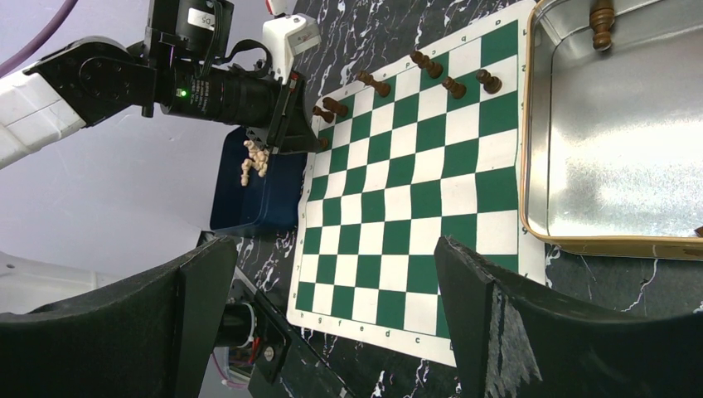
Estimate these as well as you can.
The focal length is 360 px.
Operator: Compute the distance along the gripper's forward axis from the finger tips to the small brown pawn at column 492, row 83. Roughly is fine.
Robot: Approximately 0.21 m.
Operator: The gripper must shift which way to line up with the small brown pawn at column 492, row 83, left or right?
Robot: For the small brown pawn at column 492, row 83, it's right.
